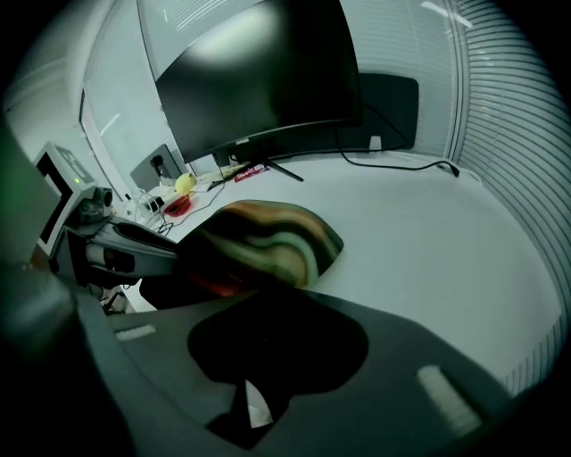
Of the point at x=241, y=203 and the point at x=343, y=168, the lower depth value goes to the point at x=241, y=203.
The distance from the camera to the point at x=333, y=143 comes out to 0.39 m.
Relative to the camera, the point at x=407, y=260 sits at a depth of 0.12 m.
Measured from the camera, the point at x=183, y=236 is 0.25 m away.
